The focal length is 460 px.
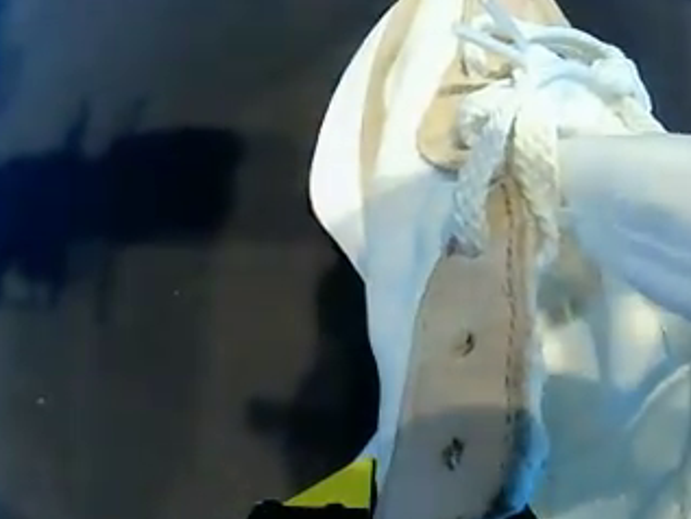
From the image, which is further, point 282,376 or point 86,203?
point 86,203

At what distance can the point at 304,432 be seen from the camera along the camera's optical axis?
20.8cm

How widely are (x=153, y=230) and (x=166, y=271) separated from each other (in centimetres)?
2.5

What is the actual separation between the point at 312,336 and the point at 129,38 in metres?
0.241

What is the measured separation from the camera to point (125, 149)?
254 millimetres

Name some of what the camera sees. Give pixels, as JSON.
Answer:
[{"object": "laces", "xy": [519, 107]}]

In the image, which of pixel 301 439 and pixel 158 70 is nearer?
pixel 301 439

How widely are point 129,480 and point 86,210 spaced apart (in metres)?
0.163

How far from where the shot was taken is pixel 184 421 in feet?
0.728

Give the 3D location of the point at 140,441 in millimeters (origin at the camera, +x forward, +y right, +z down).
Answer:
(226, -117, 99)

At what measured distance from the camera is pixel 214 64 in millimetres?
250

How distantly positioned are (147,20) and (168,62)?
5.2cm

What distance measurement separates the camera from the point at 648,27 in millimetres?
204

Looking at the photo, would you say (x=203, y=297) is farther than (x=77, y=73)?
No

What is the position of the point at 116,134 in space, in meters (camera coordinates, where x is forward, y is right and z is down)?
(0.258, -0.145, -0.079)

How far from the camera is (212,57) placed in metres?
0.251

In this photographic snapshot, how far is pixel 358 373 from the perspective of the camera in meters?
0.207

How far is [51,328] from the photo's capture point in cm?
24.9
